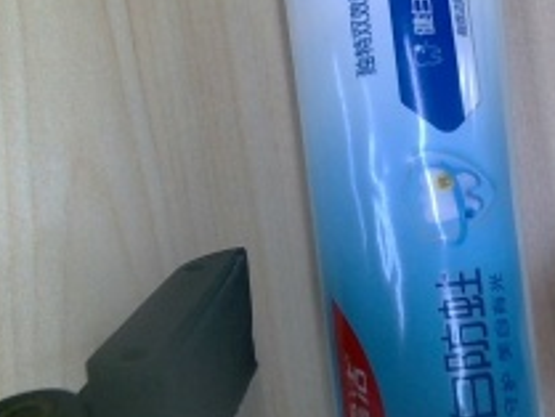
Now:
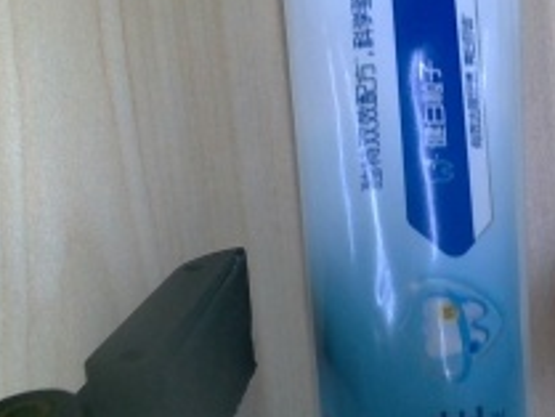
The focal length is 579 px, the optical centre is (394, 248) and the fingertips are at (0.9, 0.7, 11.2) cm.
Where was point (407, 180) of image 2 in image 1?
[398, 64]
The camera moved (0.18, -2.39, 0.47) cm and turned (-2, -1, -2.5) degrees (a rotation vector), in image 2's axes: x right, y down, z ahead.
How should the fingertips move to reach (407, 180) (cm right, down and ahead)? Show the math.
In image 1: (398, 64)
Lens distortion: small
Corrected for the turn = (398, 64) rotated by (2, 1, 2.5) degrees = (417, 42)
Parallax in y = 42 − 180 = -138 px
Pixels from centre = 42 − 248 = -206 px
Depth = (focal length × move down − pixels from centre × move ahead) / parallax = (579 × (-2.39) − (-206) × 0.47) / (-138) = (-1383.81 − (-96.82)) / (-138) = -1286.99 / (-138) = 9.3 cm
Right of the camera = (x − centre x) × depth / focal length = (407 − 394) × 9.3 / 579 = 0.2 cm
Down from the camera = (y − centre y) × depth / focal length = (180 − 248) × 9.3 / 579 = -1.1 cm
Offset = (right, down, depth) − fingertips = (0.2, -1.1, 9.3) − (0.9, 0.7, 11.2) = (-0.7, -1.8, -1.9) cm
Between the fingers? no
